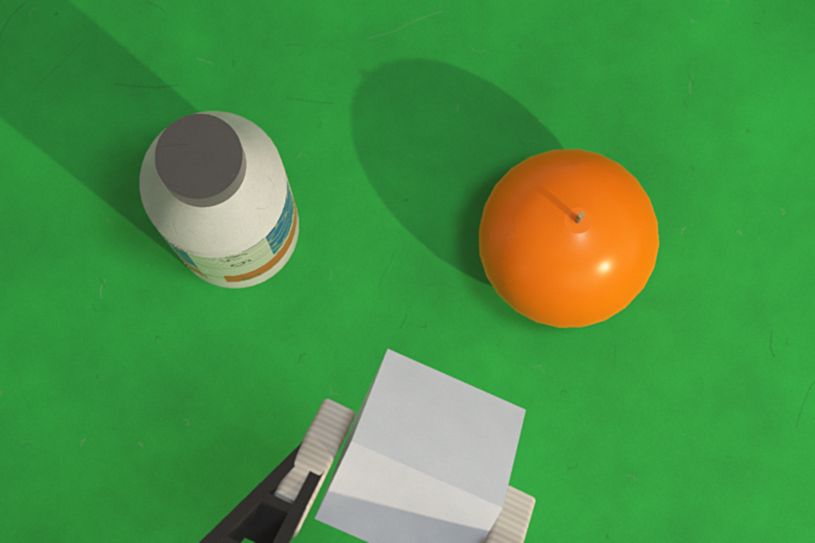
[request] Length of the straight line joining the bottle located at x=221, y=198 and the block located at x=423, y=459? Tell me briefly.
[reply] roughly 17.0 centimetres
[request] From the camera, how far is the block located at x=423, y=459? Answer in a sentence.
[reply] It's about 35.7 centimetres away.
[request] What depth would a depth sensor at the camera report for pixel x=714, y=227? Tell me briefly.
[reply] Around 60.5 centimetres.
[request] What is the depth value of the bottle located at x=221, y=198? Tell me briefly.
[reply] Roughly 49.5 centimetres from the viewpoint.
[request] dist pixel x=714, y=227 to pixel x=760, y=119? Tell me briefly.
[reply] Approximately 5.2 centimetres.
[request] What's the depth of pixel x=539, y=170 in this frame? Tell me briefly.
[reply] 55.1 centimetres, roughly.
[request] Tell me the distance from the viewpoint to pixel x=282, y=230. Tell me briefly.
[reply] 55.3 centimetres, roughly.
